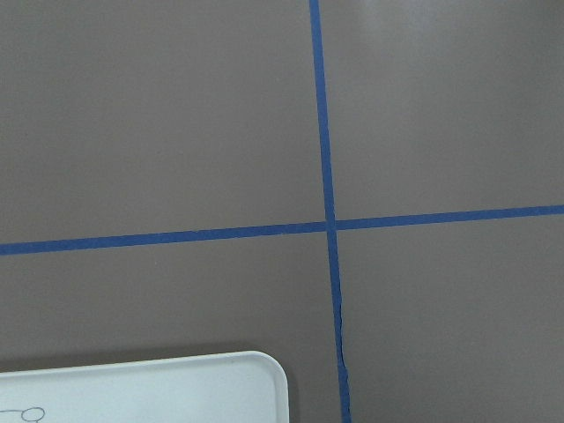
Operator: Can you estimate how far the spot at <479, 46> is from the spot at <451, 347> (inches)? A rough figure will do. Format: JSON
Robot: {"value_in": 13}
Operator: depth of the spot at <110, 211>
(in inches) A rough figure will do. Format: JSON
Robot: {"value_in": 15}
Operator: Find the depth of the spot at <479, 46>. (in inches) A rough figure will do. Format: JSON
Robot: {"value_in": 18}
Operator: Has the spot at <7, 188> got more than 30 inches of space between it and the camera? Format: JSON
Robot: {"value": false}
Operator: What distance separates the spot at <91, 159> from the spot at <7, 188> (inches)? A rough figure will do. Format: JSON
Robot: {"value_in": 3}
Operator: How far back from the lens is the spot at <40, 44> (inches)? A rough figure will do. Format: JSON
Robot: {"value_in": 15}
